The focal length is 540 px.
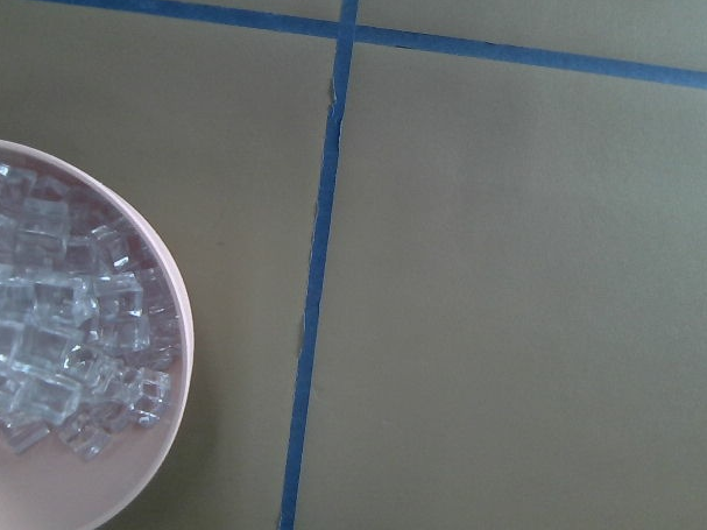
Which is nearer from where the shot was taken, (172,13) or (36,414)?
(36,414)

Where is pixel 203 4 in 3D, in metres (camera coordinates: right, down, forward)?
(-0.091, -0.159, 0.324)

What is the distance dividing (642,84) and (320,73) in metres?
0.20

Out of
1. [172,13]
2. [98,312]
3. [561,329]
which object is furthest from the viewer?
[561,329]

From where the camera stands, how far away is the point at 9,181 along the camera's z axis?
0.875 feet

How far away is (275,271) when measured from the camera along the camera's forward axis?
345 mm

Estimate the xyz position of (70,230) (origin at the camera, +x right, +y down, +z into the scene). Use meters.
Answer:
(-0.147, -0.018, 0.277)

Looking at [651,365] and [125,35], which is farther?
[651,365]

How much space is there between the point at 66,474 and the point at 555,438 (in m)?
0.30

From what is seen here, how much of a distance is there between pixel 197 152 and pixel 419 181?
0.461ft

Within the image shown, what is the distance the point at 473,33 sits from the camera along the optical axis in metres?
0.33

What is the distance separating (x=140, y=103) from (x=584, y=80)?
276 millimetres

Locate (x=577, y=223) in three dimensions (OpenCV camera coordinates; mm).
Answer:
(143, -27, 347)

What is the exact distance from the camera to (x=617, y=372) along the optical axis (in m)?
0.36

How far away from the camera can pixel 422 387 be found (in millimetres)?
357

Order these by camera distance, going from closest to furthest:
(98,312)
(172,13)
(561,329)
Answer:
(98,312), (172,13), (561,329)

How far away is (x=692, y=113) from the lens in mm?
341

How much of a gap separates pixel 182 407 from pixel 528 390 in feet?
0.73

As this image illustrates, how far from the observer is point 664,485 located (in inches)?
14.58

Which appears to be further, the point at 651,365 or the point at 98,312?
the point at 651,365

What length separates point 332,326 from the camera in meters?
0.35

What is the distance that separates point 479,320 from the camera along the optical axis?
353 millimetres

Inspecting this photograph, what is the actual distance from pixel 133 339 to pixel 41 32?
0.650 feet
